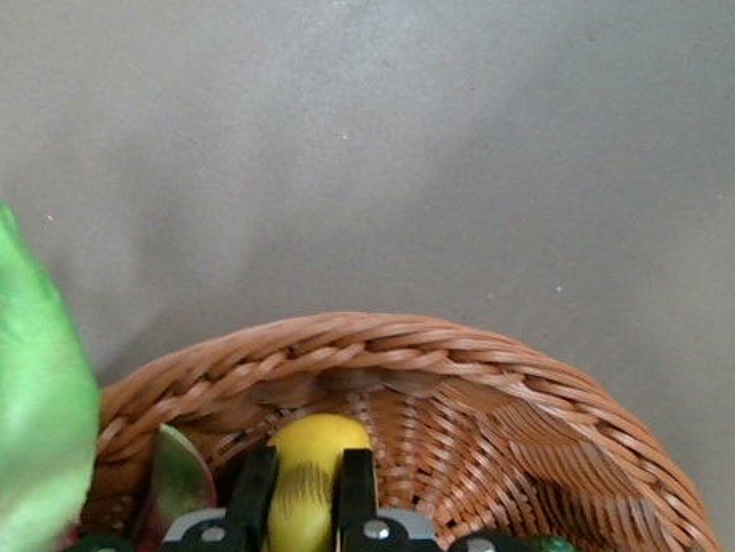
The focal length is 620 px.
the basket at pixel <539, 432> camera range: 20.5 cm
the banana at pixel <309, 493> camera range: 14.3 cm
the point at <290, 218> camera range: 23.0 cm
the point at <251, 64> camera range: 22.2 cm
the point at <45, 92> camera range: 21.2 cm
